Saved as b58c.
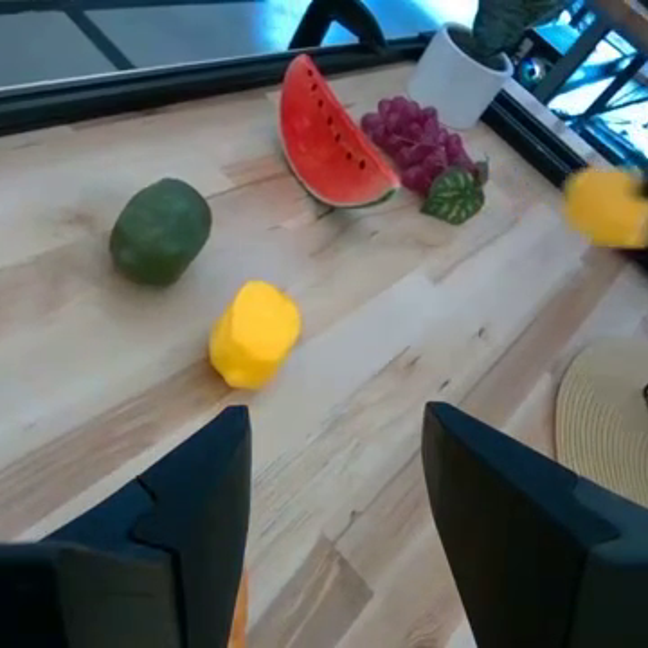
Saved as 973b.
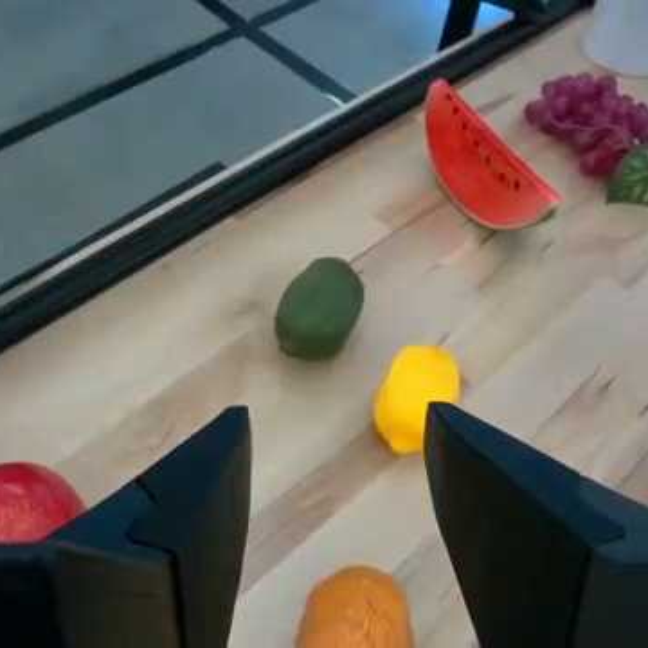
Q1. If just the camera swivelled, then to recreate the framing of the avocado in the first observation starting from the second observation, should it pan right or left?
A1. Right.

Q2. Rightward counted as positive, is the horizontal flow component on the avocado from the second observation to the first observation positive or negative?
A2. Negative.

